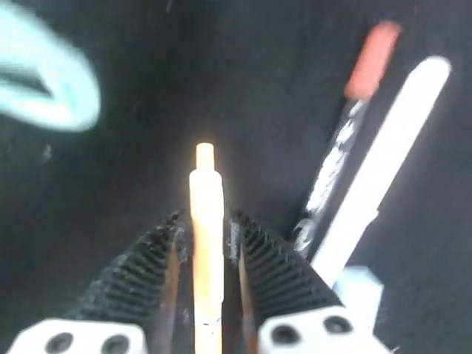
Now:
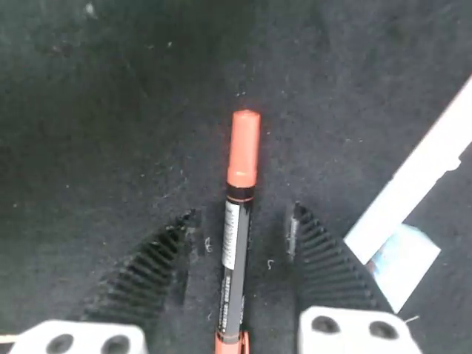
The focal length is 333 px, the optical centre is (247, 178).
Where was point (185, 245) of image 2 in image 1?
on the gripper
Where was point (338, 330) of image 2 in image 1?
on the gripper
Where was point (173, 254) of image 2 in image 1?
on the gripper
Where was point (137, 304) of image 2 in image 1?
on the gripper
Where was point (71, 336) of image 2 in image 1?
on the gripper
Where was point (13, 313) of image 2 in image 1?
out of view
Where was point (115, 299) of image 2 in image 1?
on the gripper
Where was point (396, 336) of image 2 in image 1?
on the gripper
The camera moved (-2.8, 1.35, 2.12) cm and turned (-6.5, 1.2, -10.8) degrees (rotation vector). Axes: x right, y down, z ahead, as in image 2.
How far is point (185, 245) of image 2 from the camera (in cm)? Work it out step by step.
Same point in image 1: it moves with the camera, so can't triangulate
Estimated depth ≈ 11.7 cm
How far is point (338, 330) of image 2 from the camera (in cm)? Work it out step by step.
Same point in image 1: it moves with the camera, so can't triangulate
Estimated depth ≈ 7.6 cm
